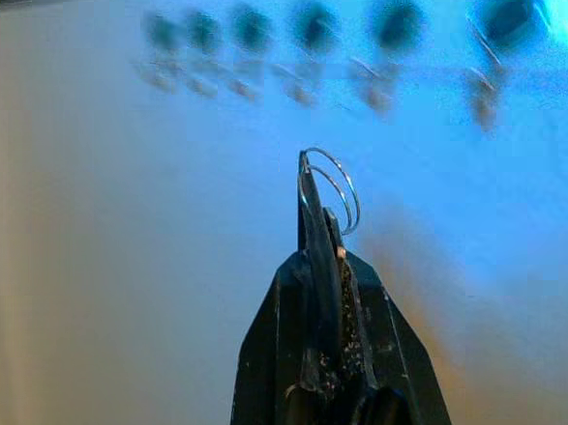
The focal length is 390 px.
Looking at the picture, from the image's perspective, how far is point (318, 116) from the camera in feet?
0.778

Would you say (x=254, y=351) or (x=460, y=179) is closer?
(x=254, y=351)

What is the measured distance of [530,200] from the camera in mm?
177

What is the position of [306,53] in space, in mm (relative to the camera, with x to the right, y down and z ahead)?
(13, -96, 236)

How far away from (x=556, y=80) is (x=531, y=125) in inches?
0.76

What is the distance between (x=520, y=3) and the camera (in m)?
0.166

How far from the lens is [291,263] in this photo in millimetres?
88

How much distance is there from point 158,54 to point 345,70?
0.168m

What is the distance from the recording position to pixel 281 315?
0.254 ft

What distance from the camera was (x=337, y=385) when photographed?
0.227 feet

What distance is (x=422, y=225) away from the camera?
0.678 feet

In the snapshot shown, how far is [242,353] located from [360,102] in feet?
0.580

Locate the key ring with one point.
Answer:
(333, 192)

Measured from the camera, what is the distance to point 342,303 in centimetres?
7.7

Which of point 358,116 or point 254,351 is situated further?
point 358,116

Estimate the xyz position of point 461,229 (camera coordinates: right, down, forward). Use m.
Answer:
(0.089, 0.008, 0.196)

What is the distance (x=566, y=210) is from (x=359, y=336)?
149mm

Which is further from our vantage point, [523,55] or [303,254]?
[523,55]
